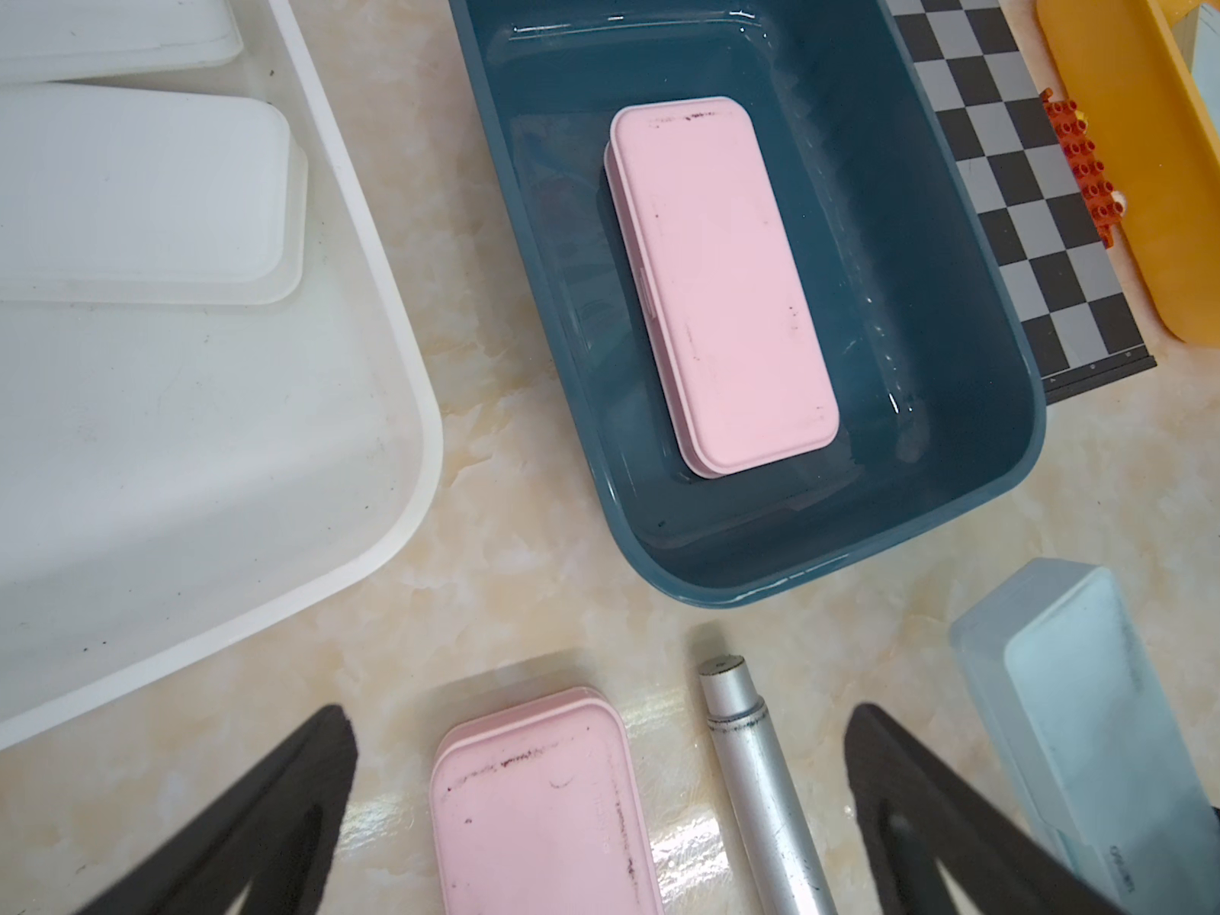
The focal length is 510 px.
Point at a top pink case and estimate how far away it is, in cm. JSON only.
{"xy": [733, 341], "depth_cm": 27.0}
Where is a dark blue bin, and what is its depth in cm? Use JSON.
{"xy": [937, 386], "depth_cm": 31.2}
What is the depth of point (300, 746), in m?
0.081
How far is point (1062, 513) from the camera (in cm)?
34.7
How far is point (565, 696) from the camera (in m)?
0.247
